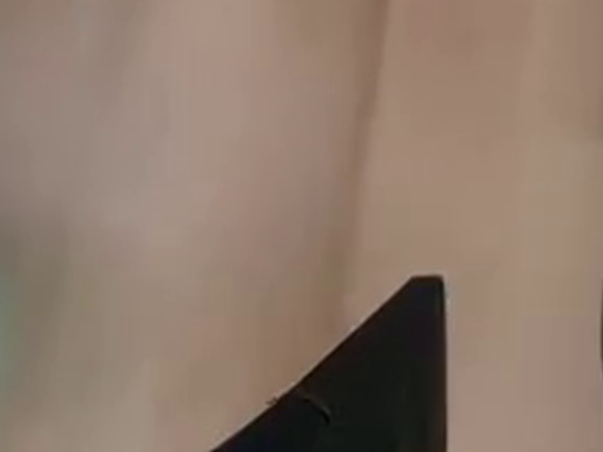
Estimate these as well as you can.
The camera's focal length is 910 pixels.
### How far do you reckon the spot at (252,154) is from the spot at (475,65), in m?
0.068

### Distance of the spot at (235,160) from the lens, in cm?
25.5

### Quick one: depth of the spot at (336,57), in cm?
25.6

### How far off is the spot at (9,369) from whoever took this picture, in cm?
25.2

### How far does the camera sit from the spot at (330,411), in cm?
7.3

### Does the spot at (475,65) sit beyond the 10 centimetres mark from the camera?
Yes.

